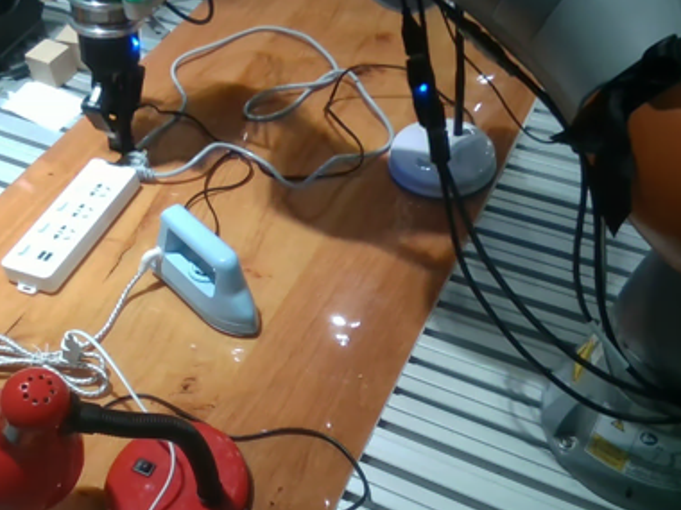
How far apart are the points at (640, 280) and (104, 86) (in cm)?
67.4
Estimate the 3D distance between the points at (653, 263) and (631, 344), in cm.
15.0
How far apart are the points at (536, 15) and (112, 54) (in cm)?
59.2
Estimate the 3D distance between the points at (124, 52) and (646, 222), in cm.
69.2
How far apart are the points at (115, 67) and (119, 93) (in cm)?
4.4
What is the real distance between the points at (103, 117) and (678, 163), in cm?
72.9
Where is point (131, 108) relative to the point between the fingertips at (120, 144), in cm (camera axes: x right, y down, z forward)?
2.0, -4.4, -2.5
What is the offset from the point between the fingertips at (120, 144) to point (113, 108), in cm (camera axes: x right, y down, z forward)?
0.4, -3.6, -6.2
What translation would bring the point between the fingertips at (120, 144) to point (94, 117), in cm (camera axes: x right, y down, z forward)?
-1.5, -1.9, -8.9
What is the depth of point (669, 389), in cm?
67.0
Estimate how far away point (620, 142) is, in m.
0.541
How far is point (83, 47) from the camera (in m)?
1.017
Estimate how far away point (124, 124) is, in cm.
113.1
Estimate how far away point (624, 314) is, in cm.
69.4
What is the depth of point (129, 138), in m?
1.143
